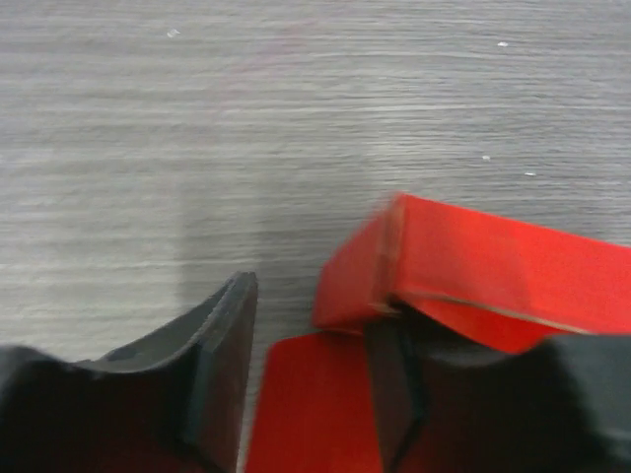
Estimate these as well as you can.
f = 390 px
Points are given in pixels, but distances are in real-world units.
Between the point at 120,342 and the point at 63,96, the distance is 109mm.
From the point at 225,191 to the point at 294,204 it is 30mm.
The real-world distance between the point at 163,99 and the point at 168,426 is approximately 148mm.
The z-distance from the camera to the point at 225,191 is 165mm.
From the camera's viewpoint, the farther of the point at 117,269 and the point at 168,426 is the point at 117,269.
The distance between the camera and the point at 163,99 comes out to 169mm.
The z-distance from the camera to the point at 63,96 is 167mm.
